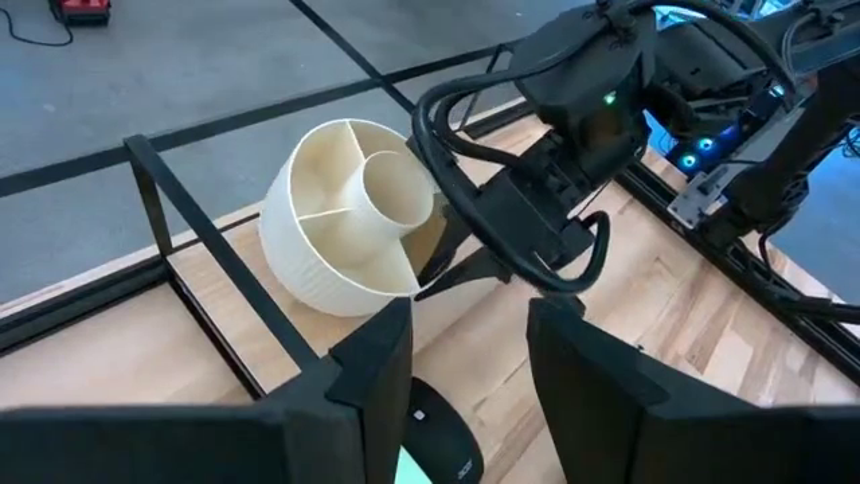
### Can you tell me the distance from the gripper's fingers to the cream organizer near (341, 214)?
0.246 metres.

